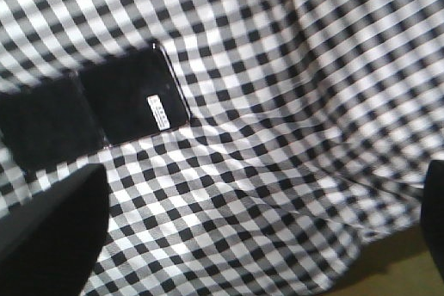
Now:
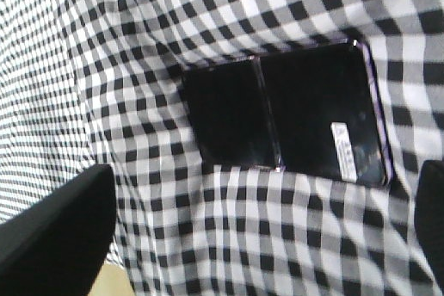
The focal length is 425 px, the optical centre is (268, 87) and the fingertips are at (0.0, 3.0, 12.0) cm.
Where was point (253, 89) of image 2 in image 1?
[73, 96]
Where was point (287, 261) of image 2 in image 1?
[132, 200]
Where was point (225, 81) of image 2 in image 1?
[42, 98]
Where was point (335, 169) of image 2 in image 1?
[153, 126]
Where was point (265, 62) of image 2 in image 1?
[83, 74]
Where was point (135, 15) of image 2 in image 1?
out of view
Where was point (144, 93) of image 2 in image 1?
out of view
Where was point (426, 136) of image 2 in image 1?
[205, 84]
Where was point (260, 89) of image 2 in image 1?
[80, 94]
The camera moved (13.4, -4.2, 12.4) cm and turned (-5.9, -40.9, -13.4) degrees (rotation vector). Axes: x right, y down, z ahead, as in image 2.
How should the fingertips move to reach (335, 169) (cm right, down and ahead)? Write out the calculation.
Match in image 1: (153, 126)
Lens distortion: small
Corrected for the turn = (153, 126) rotated by (5.9, 40.9, 13.4) degrees = (469, 91)
Disparity in x = 469 − 335 = 134 px
Pixels from centre = 469 − 268 = 201 px
Depth = (focal length × move right − pixels from centre × move ahead) / disparity = (425 × 13.4 − 201 × 12.4) / 134 = (5695 − 2492.4) / 134 = 3202.6 / 134 = 23.9 cm
Right of the camera = (x − centre x) × depth / focal length = (335 − 268) × 23.9 / 425 = 3.8 cm
Down from the camera = (y − centre y) × depth / focal length = (169 − 87) × 23.9 / 425 = 4.6 cm
From the fingertips = (right, down, depth) − fingertips = (3.8, 4.6, 23.9) − (0.0, 3.0, 12.0) = (3.8, 1.6, 11.9) cm
Is that point where the fingertips would close? no
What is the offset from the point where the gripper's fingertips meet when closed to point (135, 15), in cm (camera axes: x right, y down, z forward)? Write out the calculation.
Match in image 1: out of view, so can't triangulate
Estimated depth ≈ 33.4 cm
Right of the camera = (x − centre x) × depth / focal length = (135 − 268) × 33.4 / 425 = -10.5 cm
Down from the camera = (y − centre y) × depth / focal length = (15 − 87) × 33.4 / 425 = -5.7 cm
From the fingertips = (right, down, depth) − fingertips = (-10.5, -5.7, 33.4) − (0.0, 3.0, 12.0) = (-10.5, -8.7, 21.4) cm
Is that point where the fingertips would close? no
